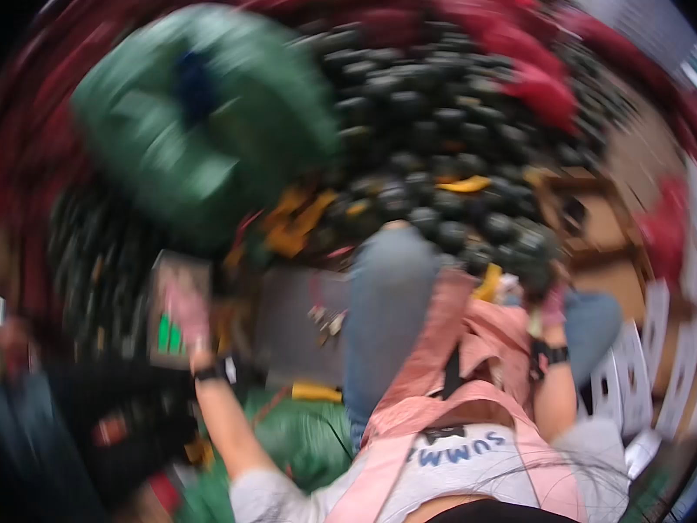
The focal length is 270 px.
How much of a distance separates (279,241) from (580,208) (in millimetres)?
893

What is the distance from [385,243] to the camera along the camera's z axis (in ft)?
1.179

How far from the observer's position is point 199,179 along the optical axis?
477mm

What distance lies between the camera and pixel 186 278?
0.391 m

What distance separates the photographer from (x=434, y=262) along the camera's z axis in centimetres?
36.1

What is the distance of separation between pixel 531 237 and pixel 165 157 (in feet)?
2.284

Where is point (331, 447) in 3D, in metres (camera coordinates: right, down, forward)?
(-0.045, 0.446, 0.527)

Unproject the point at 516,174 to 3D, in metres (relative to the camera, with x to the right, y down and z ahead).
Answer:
(0.514, -0.269, 0.670)

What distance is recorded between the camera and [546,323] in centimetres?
34.3

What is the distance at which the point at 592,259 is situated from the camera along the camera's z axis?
0.487 metres

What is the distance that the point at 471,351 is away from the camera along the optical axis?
1.325 ft

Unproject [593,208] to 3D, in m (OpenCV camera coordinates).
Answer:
(0.707, -0.159, 0.516)

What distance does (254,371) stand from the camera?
2.426 ft

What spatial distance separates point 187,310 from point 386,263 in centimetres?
33.1

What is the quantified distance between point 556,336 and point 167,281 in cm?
67.2

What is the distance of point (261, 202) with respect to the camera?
0.609m

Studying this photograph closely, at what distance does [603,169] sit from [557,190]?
322 mm
